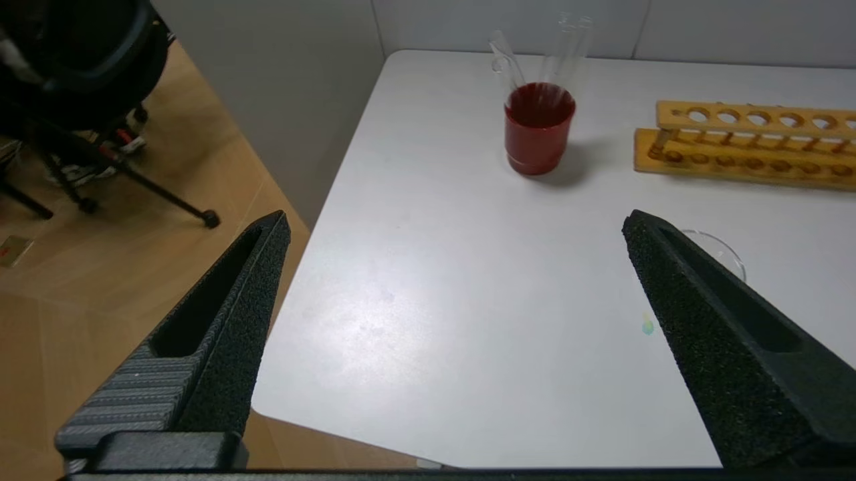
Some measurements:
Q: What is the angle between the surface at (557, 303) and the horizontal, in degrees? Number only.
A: 0
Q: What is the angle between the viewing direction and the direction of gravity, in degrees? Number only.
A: 32
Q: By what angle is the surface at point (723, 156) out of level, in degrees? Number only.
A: 5
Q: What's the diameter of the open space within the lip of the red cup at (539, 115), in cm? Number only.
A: 7.3
